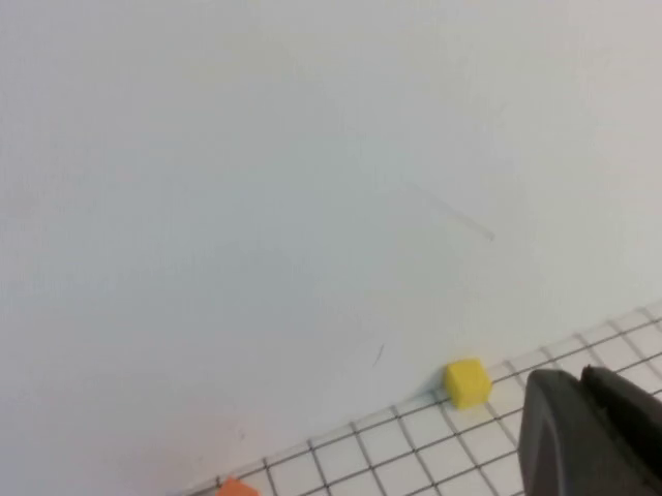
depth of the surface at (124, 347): 19 in.
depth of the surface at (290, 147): 17 in.
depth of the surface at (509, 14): 18 in.
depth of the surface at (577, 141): 22 in.
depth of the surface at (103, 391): 19 in.
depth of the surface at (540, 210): 23 in.
